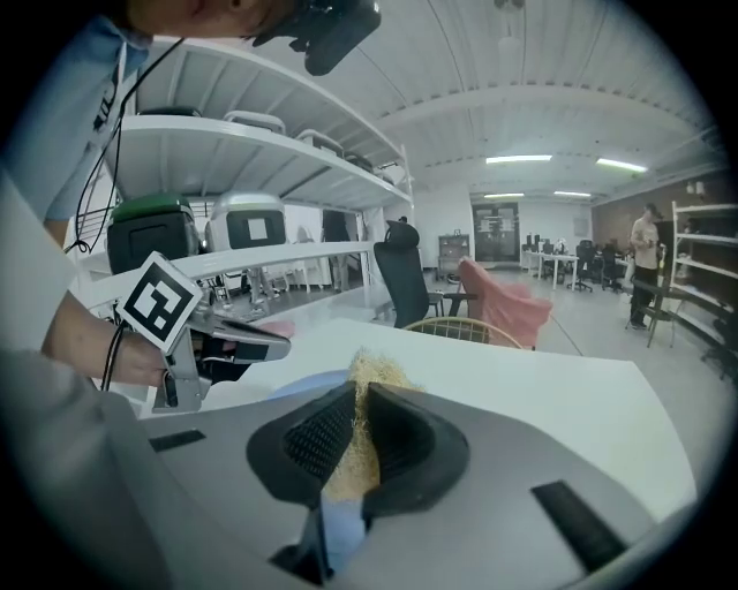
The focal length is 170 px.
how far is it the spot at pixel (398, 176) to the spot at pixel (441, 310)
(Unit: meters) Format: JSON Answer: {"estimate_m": 3.29}
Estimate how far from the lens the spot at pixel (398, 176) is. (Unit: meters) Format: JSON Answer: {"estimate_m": 3.46}
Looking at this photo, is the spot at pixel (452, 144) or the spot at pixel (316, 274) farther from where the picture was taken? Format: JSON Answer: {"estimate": "spot at pixel (316, 274)"}
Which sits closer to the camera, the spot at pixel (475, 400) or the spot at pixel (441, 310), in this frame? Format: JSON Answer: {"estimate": "spot at pixel (475, 400)"}
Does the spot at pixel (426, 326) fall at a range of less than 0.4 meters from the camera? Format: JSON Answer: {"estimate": false}
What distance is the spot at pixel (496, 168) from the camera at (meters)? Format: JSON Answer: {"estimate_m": 2.93}
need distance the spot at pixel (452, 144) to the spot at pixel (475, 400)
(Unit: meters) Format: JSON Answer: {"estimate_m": 3.86}
